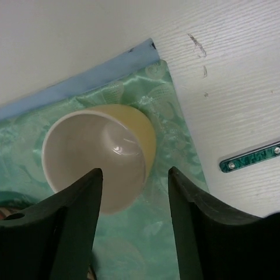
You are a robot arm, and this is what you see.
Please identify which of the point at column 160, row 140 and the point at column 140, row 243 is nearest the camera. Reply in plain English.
That would be the point at column 160, row 140.
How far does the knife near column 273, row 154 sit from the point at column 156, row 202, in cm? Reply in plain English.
approx 13.7 cm
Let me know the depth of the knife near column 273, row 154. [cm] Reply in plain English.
About 23.2 cm from the camera.
